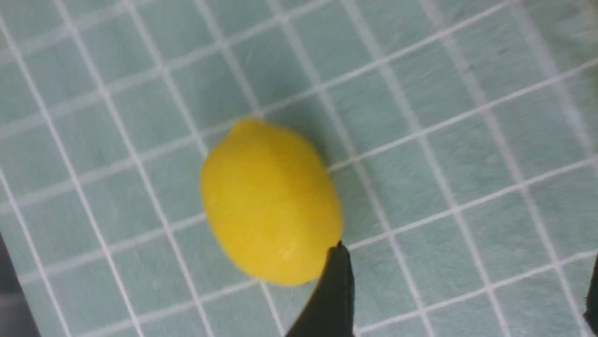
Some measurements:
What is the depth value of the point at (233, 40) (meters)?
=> 0.239 m
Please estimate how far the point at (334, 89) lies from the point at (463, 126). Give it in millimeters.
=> 74 mm
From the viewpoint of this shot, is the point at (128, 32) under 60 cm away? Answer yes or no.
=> Yes
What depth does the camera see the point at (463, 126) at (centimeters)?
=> 23.5 cm
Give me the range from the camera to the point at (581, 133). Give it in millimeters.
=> 233 mm
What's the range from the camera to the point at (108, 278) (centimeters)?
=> 24.3 cm
